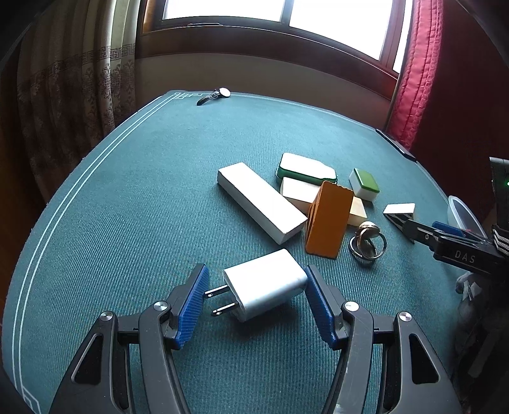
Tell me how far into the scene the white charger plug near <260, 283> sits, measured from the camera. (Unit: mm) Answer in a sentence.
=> In this image, the depth of the white charger plug near <260, 283> is roughly 103 mm.
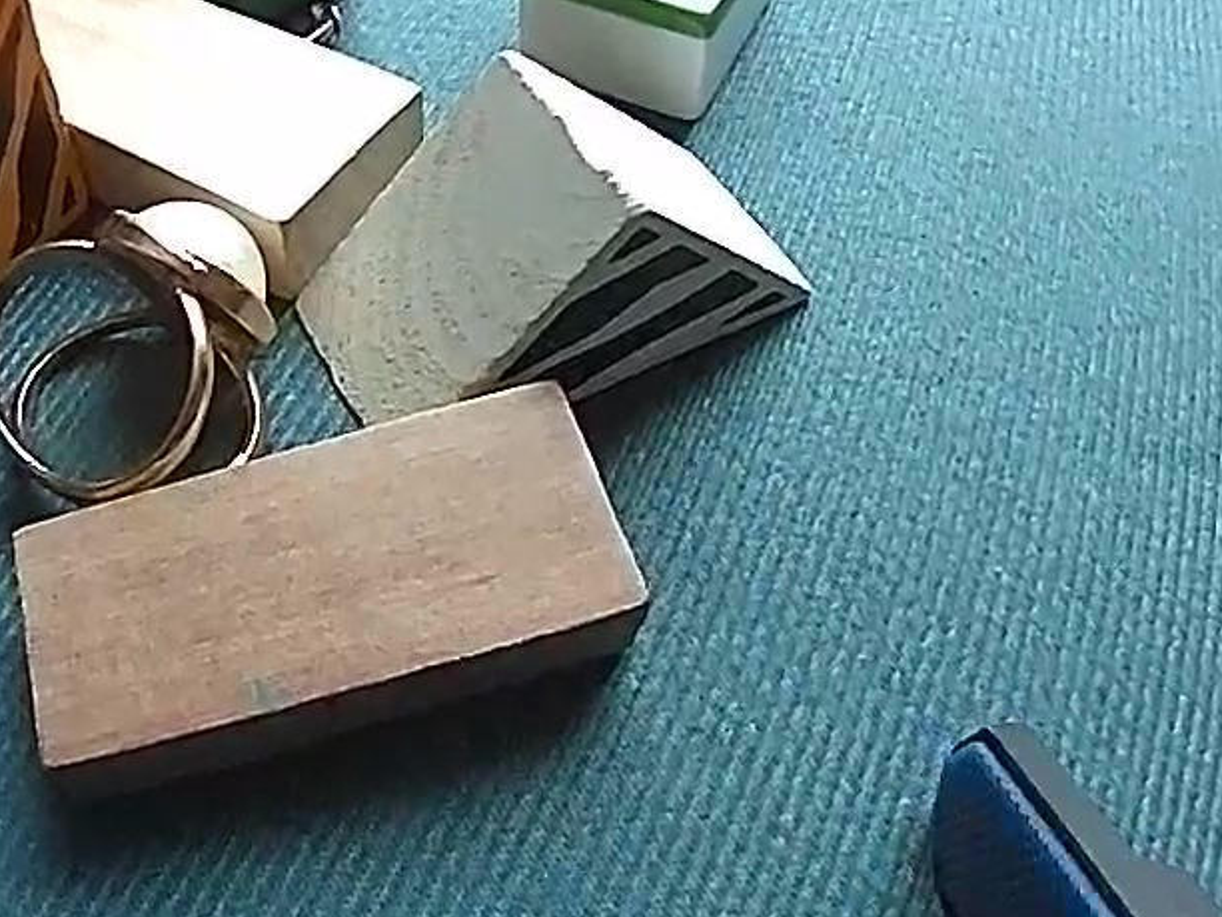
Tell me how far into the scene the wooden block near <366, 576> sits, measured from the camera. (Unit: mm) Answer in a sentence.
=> In this image, the depth of the wooden block near <366, 576> is roughly 117 mm.
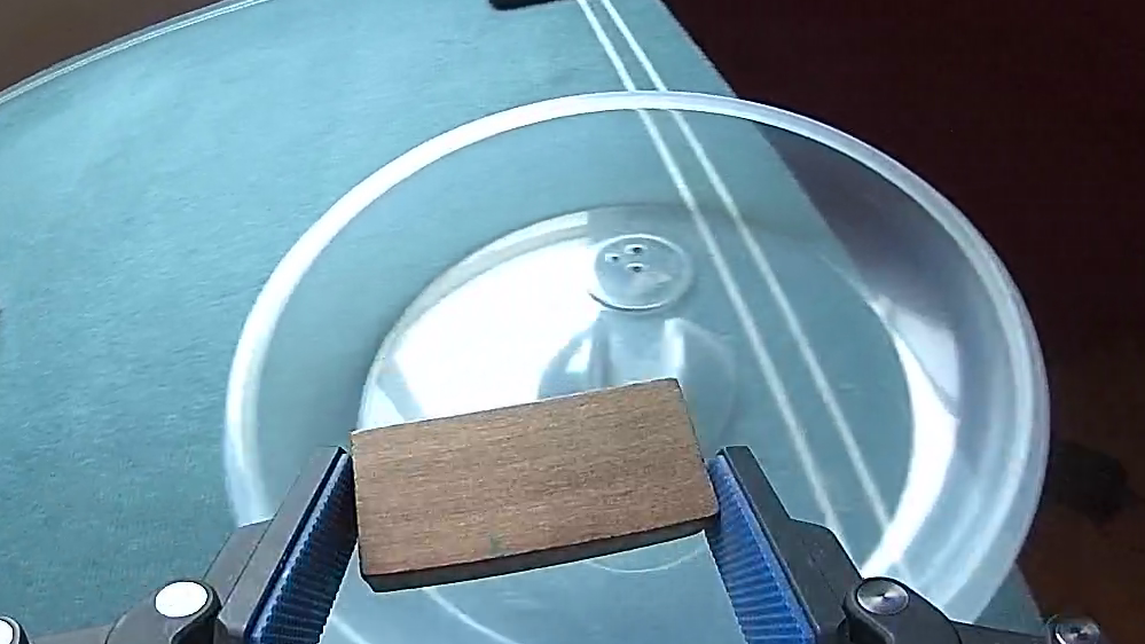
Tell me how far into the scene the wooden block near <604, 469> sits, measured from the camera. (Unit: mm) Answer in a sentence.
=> In this image, the depth of the wooden block near <604, 469> is roughly 115 mm.
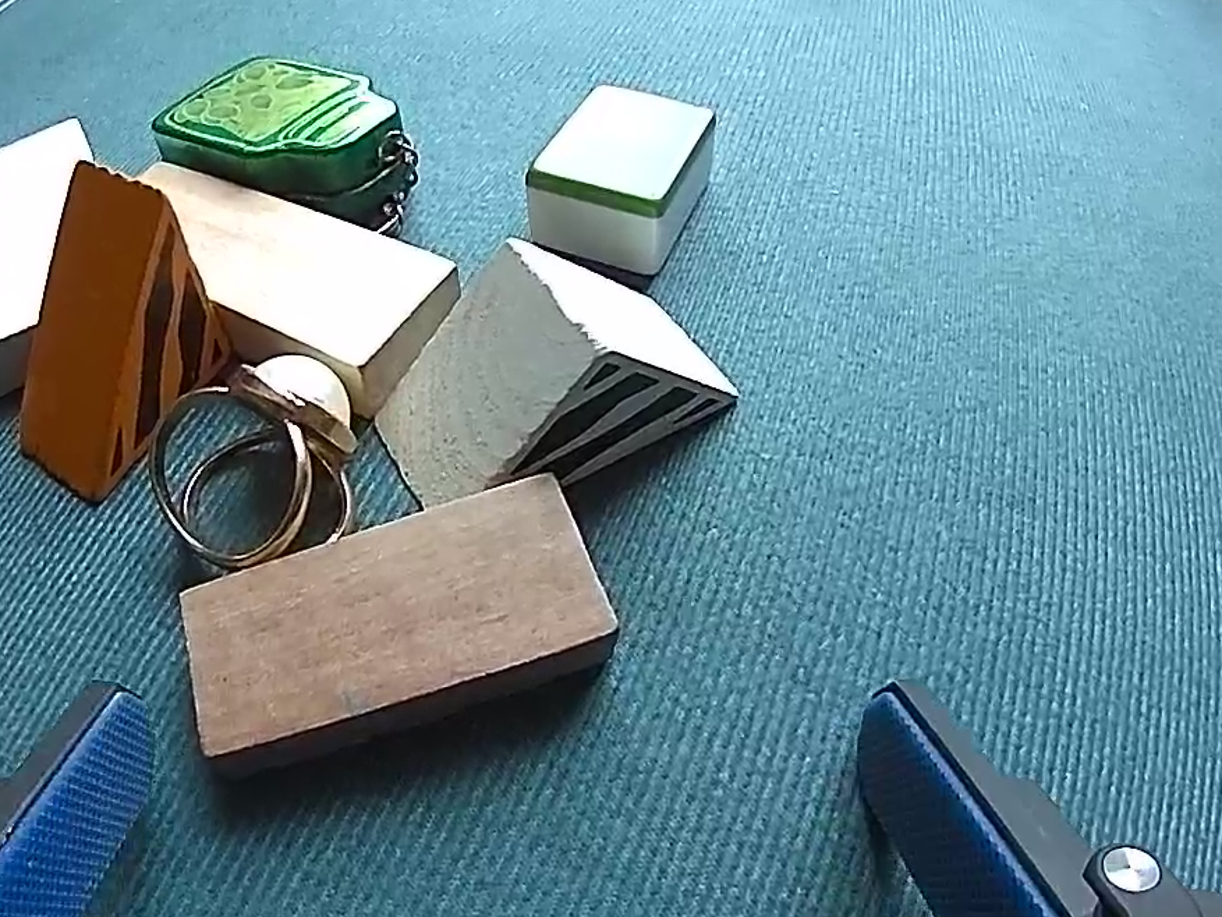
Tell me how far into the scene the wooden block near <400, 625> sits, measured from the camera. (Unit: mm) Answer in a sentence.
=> In this image, the depth of the wooden block near <400, 625> is roughly 115 mm.
